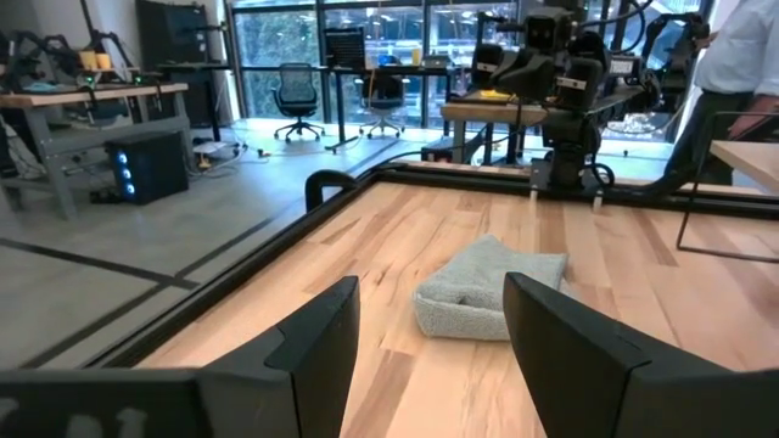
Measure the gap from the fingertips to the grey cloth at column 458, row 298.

0.269m

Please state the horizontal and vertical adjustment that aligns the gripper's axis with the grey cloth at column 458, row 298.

right 0.049m, down 0.137m

